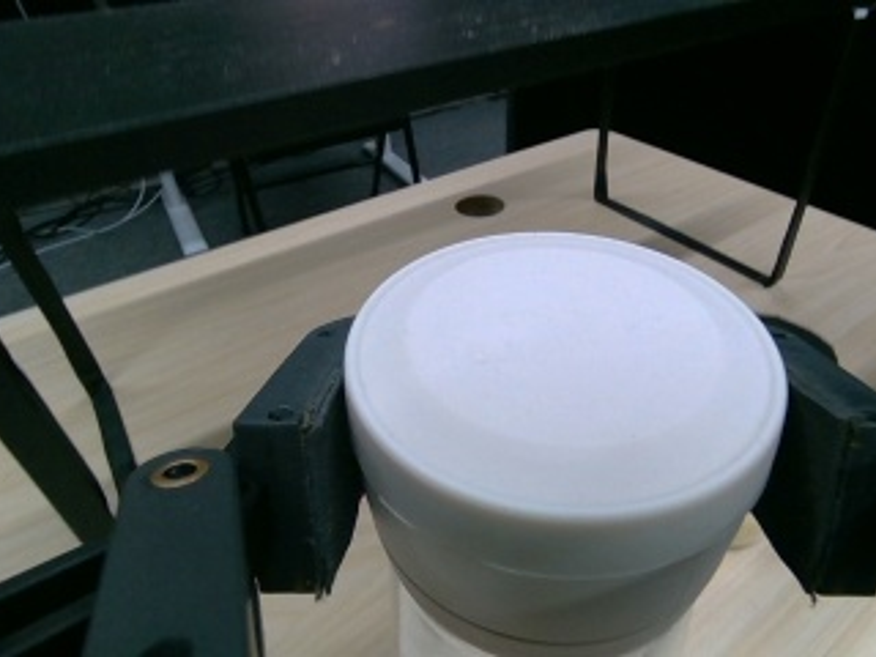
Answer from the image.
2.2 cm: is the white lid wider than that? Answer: yes
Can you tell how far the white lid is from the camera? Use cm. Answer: 6.3 cm
